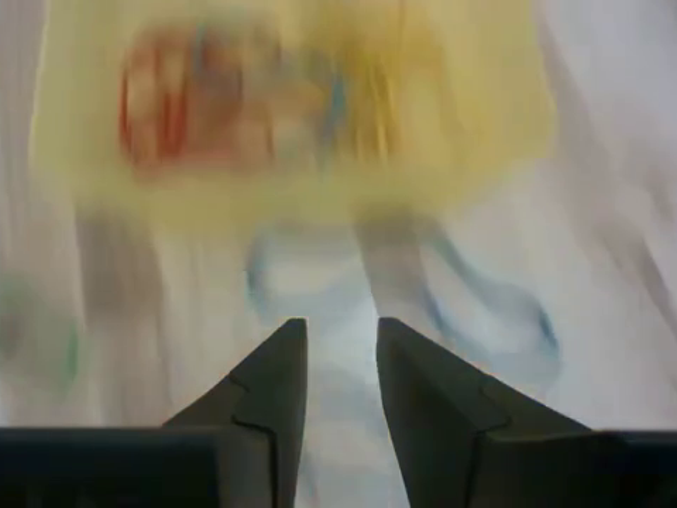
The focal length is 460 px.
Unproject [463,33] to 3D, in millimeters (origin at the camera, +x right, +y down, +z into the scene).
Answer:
(66, -118, 253)

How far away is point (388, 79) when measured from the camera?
0.24 meters

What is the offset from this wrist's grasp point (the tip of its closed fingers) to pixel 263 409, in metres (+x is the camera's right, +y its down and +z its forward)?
(-0.011, 0.002, -0.047)

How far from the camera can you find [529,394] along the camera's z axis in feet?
0.67

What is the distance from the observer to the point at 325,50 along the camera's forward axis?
24.5cm

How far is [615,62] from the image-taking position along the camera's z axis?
25.2 centimetres

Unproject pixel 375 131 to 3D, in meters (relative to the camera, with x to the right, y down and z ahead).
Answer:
(0.018, -0.061, 0.234)

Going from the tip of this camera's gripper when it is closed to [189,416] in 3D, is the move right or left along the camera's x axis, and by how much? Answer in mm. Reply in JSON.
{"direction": "left", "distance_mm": 21}

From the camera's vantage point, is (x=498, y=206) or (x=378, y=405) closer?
(x=378, y=405)

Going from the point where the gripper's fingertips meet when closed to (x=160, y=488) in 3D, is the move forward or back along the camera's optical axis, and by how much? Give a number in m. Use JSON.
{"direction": "back", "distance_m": 0.074}

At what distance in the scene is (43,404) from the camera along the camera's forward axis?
0.628 feet

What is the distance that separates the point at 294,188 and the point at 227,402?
16.9 cm

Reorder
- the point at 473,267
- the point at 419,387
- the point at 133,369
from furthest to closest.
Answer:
the point at 473,267 → the point at 133,369 → the point at 419,387

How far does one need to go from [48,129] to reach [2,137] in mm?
25

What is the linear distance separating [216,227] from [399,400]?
0.15 meters

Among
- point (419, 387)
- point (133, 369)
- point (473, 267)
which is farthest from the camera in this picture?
point (473, 267)

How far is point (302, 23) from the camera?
0.25 metres

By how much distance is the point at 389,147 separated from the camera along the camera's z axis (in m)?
0.23

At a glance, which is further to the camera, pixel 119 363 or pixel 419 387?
pixel 119 363

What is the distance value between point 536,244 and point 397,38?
0.424 feet

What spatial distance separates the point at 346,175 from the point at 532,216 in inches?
3.57

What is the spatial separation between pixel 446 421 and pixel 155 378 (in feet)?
0.54

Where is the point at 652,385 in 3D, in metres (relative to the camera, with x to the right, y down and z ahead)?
(0.135, 0.057, 0.209)

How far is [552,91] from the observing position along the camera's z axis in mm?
246

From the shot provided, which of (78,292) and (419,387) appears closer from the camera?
(419,387)

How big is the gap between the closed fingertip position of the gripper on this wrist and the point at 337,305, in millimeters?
101

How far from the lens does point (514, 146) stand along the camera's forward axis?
0.775ft
